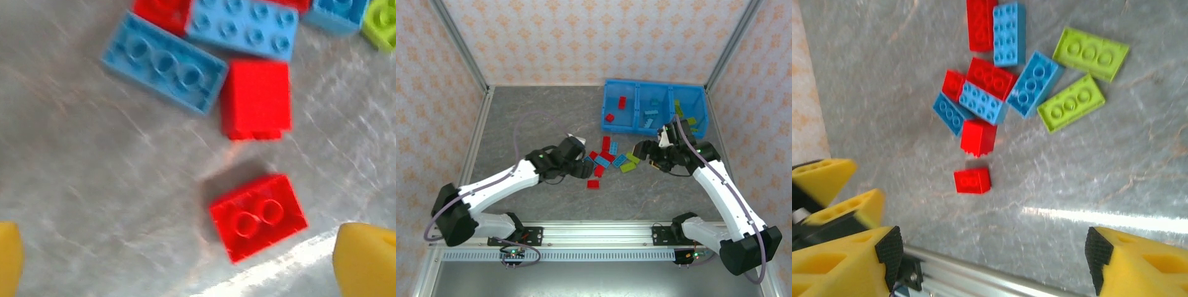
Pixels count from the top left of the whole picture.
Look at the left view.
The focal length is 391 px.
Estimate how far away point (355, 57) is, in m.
0.253
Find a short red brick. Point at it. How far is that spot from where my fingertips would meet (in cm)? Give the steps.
Where the fingertips would meet: pixel (177, 241), depth ≈ 9.4 cm
Short red brick: pixel (257, 218), depth ≈ 21.3 cm
Forward = object depth − fingertip depth = 21.3 − 9.4 = 11.9 cm
Right of the fingertips ≈ 4.6 cm
Down from the fingertips ≈ 3.2 cm
Distance = √(forward² + right² + down²) = √(11.9² + 4.6² + 3.2²) = 13.2 cm
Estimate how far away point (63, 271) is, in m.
0.215
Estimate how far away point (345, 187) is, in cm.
24.1
